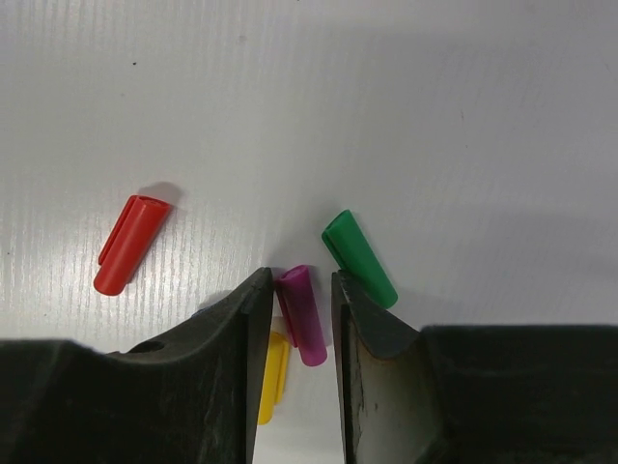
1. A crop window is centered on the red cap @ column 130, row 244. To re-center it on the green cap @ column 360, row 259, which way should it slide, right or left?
right
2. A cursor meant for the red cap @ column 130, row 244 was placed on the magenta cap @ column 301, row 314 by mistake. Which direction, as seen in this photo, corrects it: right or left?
left
